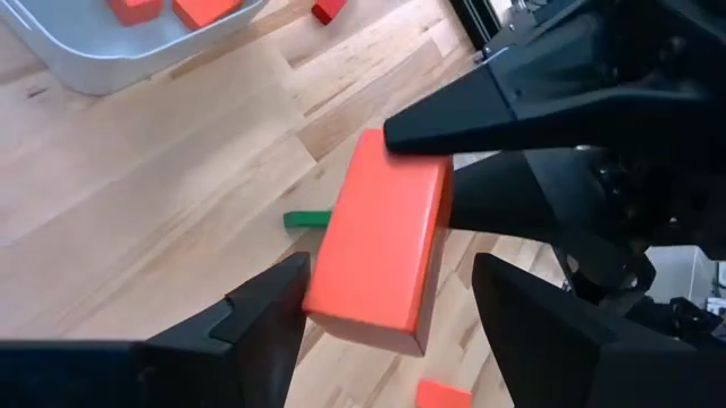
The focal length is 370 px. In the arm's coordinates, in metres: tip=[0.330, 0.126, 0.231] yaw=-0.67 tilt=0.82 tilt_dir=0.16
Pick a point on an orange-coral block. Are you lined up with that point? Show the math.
Orange-coral block: pixel (374, 249)
Going straight down, the gripper lands at: (399, 271)
Offset right in the picture: about -0.014 m
Offset up in the picture: about 0.006 m
Picture right, in the arm's axes = (cos(yaw), sin(yaw)) = (cos(-0.67), sin(-0.67)) = (0.784, -0.621)
Picture up, in the arm's axes = (-sin(yaw), cos(yaw)) = (0.621, 0.784)
Move = offset right * picture right + offset up * picture up = -0.014 * (0.784, -0.621) + 0.006 * (0.621, 0.784) = (-0.007, 0.013) m
Target = tip + move = (0.330, 0.126) + (-0.007, 0.013) = (0.323, 0.139) m
Length of the move = sqrt((-0.007)^2 + 0.013^2) = 0.015 m
Lined up (within 0.02 m)? 0.015 < 0.02, so yes
